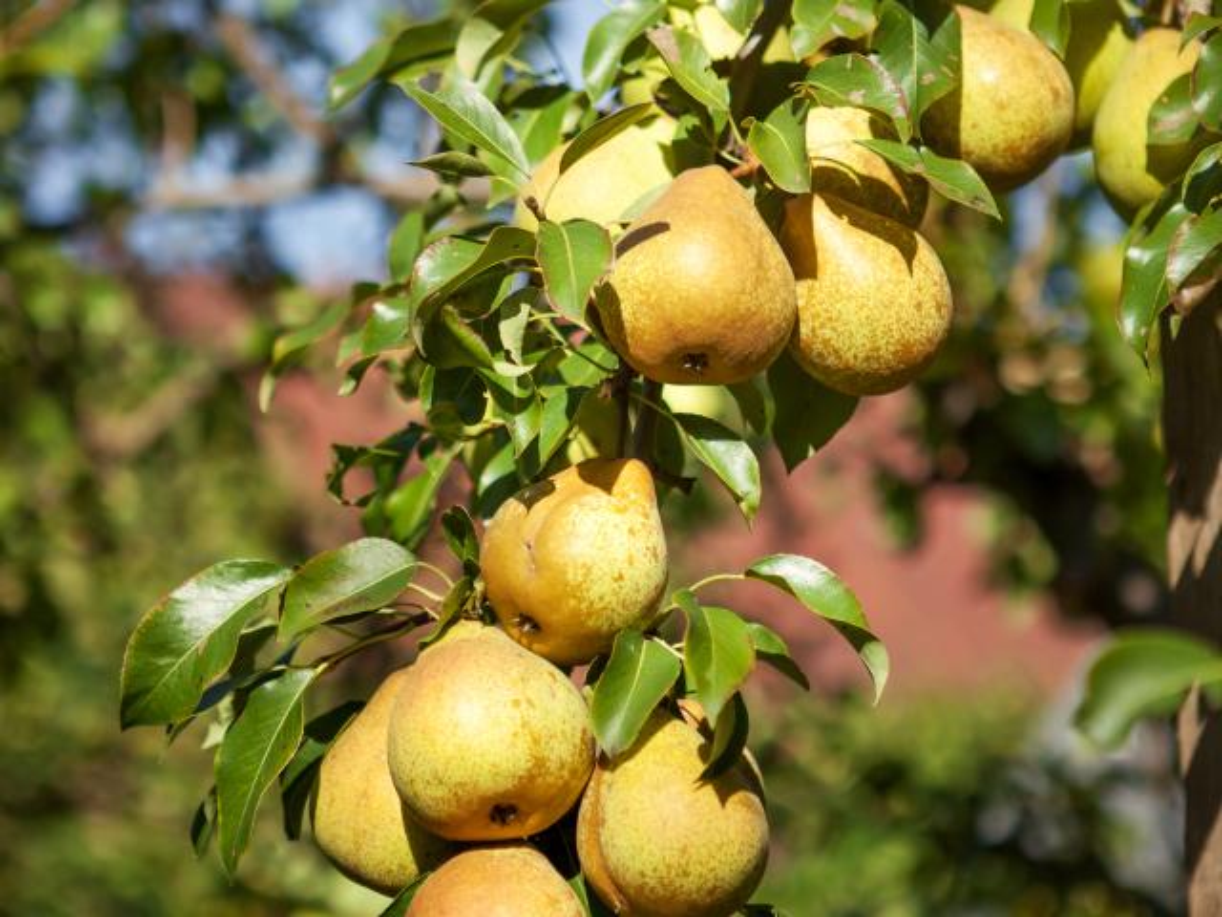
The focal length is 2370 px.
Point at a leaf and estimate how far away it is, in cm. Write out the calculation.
Location: (256, 757)
Opposite edges: (222, 864), (291, 669)
Size in pixels = √((291 − 222)² + (864 − 669)²) = 207 px
Actual size ≈ 7.6 cm
Depth = focal length × actual size ÷ size in pixels = 2370 × 7.6 ÷ 207 = 87.0 cm
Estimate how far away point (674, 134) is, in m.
0.944
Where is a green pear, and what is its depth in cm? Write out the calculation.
Location: (369, 805)
Opposite edges: (379, 686), (382, 893)
Size in pixels = √((382 − 379)² + (893 − 686)²) = 207 px
Actual size ≈ 7.5 cm
Depth = focal length × actual size ÷ size in pixels = 2370 × 7.5 ÷ 207 = 85.9 cm
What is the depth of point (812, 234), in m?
0.888
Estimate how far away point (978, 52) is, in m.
0.956
